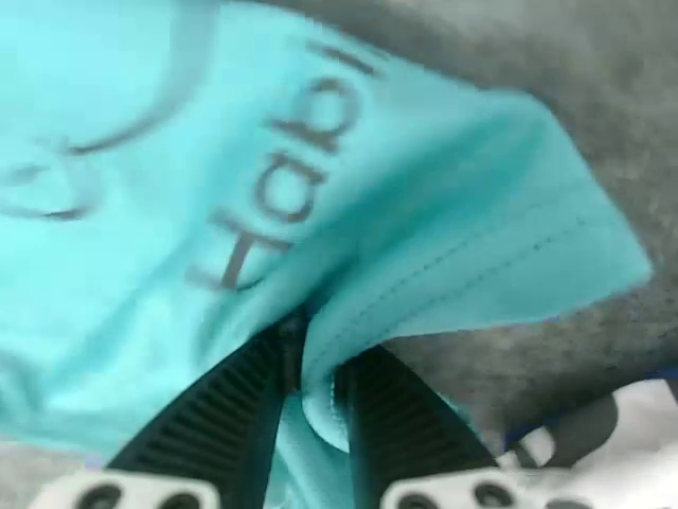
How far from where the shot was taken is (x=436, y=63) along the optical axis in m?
0.10

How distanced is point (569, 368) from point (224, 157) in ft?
0.39

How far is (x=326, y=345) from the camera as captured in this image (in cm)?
11.8

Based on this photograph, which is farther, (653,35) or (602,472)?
(602,472)

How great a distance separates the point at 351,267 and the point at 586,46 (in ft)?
0.23

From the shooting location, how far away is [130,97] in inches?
3.99

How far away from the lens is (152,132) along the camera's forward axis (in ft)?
0.34

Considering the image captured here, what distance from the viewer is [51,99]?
10.3 cm

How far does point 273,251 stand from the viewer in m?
0.12

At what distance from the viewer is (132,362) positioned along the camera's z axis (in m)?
0.14

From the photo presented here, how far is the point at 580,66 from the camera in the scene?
0.10 meters

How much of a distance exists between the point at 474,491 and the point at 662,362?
0.10 meters

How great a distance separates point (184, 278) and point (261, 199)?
0.03m

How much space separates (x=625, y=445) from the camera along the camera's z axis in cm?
12.4

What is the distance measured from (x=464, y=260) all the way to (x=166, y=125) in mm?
72

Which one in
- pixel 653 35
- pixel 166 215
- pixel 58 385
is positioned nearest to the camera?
pixel 653 35

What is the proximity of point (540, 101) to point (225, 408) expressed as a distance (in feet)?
0.30

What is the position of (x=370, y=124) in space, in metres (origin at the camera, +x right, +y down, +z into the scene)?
(0.004, -0.027, 0.100)

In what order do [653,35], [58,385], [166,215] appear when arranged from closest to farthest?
1. [653,35]
2. [166,215]
3. [58,385]

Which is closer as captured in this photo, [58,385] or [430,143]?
[430,143]

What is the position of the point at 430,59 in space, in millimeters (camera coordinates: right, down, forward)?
(17, -40, 99)

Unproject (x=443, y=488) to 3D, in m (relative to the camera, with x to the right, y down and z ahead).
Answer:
(0.015, 0.036, 0.075)

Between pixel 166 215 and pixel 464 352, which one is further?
pixel 464 352
